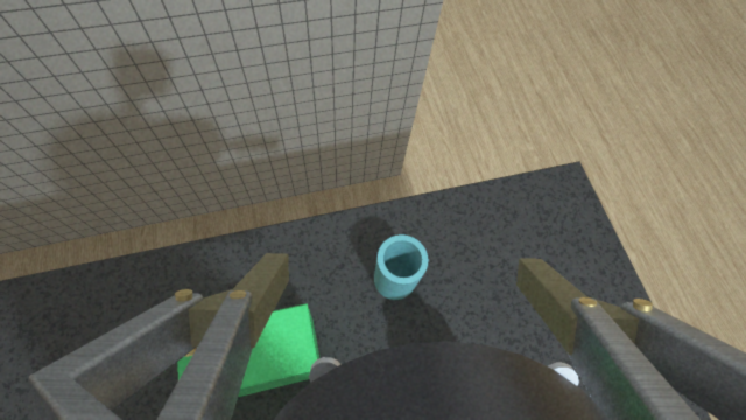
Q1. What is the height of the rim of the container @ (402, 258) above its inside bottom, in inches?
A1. Around 1.8 inches.

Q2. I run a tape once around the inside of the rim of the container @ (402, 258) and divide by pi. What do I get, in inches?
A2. Around 1.0 inches.

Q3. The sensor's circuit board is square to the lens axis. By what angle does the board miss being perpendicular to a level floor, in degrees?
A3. Around 65°.

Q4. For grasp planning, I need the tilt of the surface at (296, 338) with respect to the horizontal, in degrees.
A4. Around 0°.

